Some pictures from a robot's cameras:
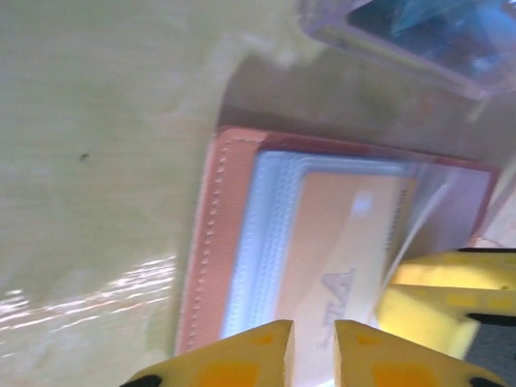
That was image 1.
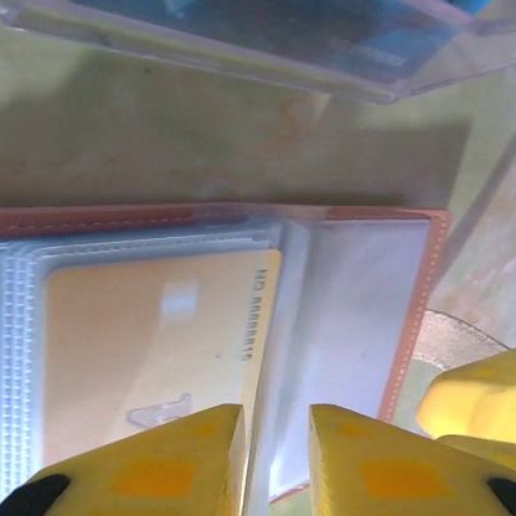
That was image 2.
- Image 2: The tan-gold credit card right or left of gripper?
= left
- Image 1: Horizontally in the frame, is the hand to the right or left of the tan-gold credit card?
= left
